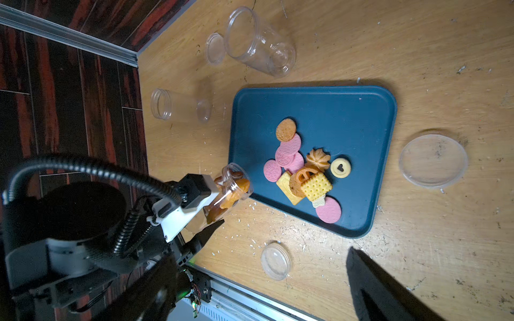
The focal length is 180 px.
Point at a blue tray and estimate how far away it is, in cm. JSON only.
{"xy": [348, 116], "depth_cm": 28.3}
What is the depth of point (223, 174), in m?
0.283
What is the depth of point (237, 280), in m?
0.460
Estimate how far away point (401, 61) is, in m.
0.243
